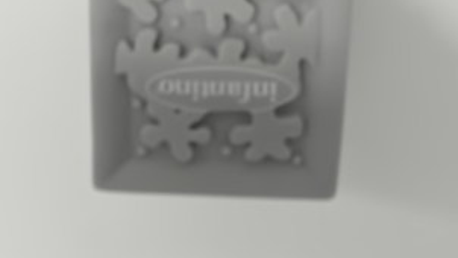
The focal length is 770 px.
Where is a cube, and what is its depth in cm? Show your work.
Position in the image: (220, 22)
Endpoints: (92, 53), (346, 64)
Span in the image = sqrt((346 - 92)**2 + (64 - 53)**2) = 254 px
Actual span ~ 5.4 cm
Distance = focal length * actual span / span in the image = 770 * 5.4 / 254 = 16.4 cm
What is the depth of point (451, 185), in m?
0.224
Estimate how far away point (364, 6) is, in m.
0.209
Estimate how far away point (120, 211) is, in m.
0.227
